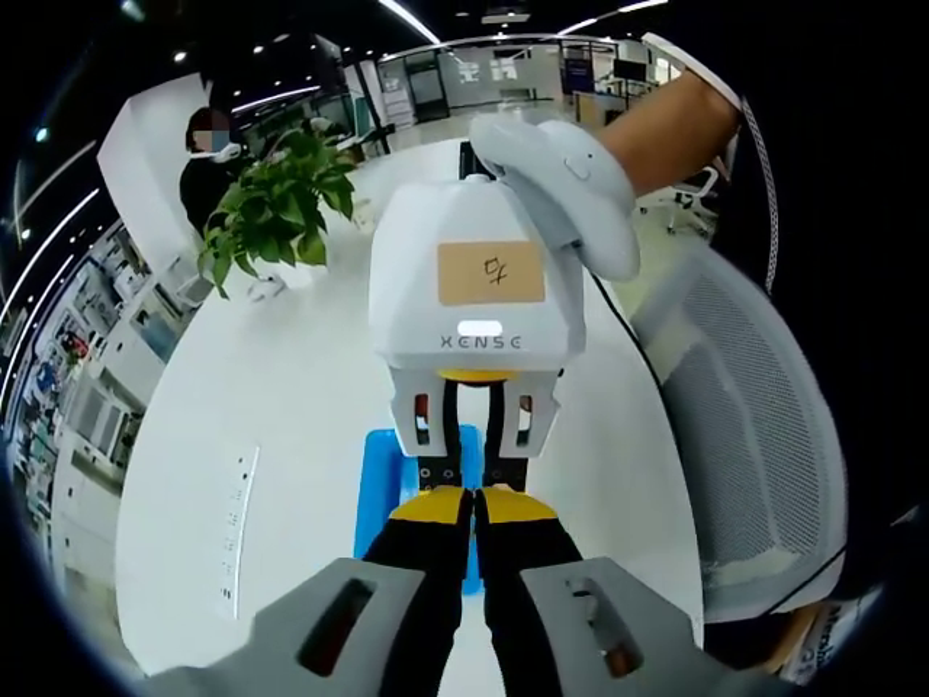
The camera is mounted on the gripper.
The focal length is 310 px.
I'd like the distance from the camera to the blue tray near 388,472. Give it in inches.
That's 13 in.
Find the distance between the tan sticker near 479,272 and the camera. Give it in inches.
3 in, roughly.
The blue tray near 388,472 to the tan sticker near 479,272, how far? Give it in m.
Straight line: 0.31 m.
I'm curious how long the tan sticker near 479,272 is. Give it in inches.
It measures roughly 1 in.
